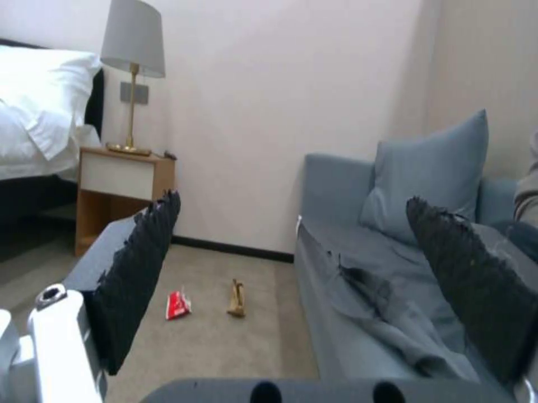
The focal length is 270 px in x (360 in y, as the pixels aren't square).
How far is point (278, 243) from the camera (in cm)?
189.2
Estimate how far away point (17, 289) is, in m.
1.085
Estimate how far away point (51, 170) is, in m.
1.227
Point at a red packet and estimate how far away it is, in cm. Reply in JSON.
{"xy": [178, 304], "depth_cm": 114.8}
